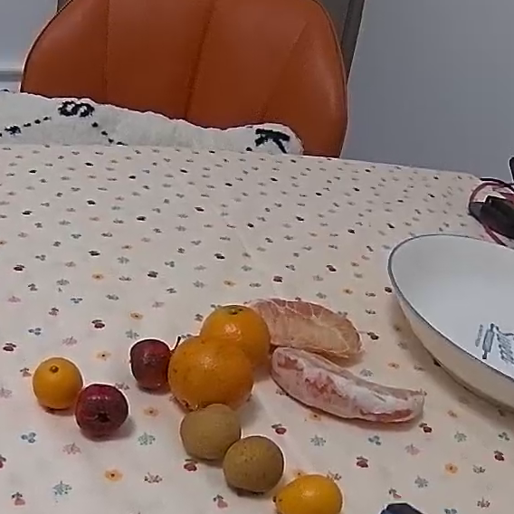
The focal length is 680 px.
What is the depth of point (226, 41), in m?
0.932
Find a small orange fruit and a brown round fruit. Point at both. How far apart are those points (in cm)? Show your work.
Small orange fruit: at (242, 327), depth ≈ 35.9 cm
Brown round fruit: at (256, 461), depth ≈ 29.3 cm
Offset in the image plane ≈ 6.2 cm
Depth offset = 35.9 - 29.3 = 6.6 cm
Total distance = √(offset in the image plane² + depth offset²) = √(6.2² + 6.6²) = 9.1 cm
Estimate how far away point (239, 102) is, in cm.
94.6
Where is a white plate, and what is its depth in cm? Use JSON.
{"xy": [503, 318], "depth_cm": 45.9}
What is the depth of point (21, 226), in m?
0.487
